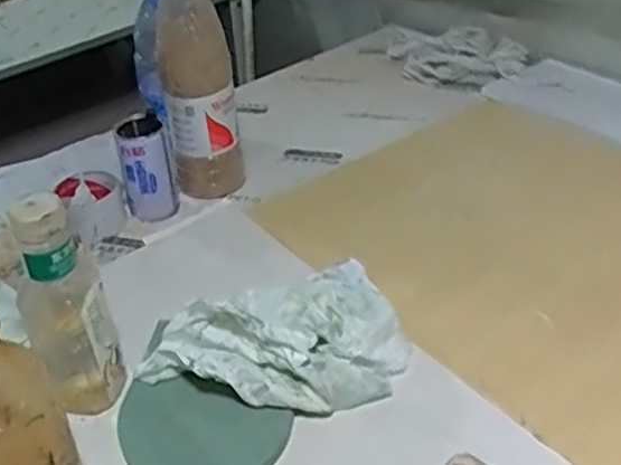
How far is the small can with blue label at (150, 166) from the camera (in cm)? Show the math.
Edges: (135, 113), (158, 220)
True size ≈ 13.5 cm
Size in pixels = √((158 - 135)² + (220 - 113)²) = 109 px
Focal length ≈ 730 px
Depth = focal length · true size / size in pixels = 730 · 13.5 / 109 = 90.4 cm
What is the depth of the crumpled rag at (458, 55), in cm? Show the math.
Edges: (386, 51), (528, 63)
True size ≈ 22.9 cm
Size in pixels = √((528 - 386)² + (63 - 51)²) = 143 px
Depth = focal length · true size / size in pixels = 730 · 22.9 / 143 = 116.9 cm
